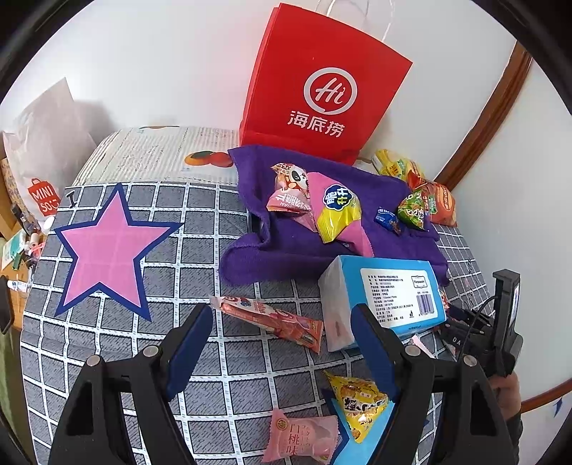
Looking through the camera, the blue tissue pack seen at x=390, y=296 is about 20.1cm away.
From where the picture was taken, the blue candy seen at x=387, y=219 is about 34.3cm away.
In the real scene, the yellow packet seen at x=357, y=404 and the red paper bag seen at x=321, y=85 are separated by 39.4cm, point to point.
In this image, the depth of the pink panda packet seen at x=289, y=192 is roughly 26.2cm.
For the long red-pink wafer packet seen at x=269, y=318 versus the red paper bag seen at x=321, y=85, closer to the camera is the long red-pink wafer packet.
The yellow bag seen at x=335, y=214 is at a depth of 25.6cm.
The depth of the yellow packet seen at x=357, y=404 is 15.3cm.
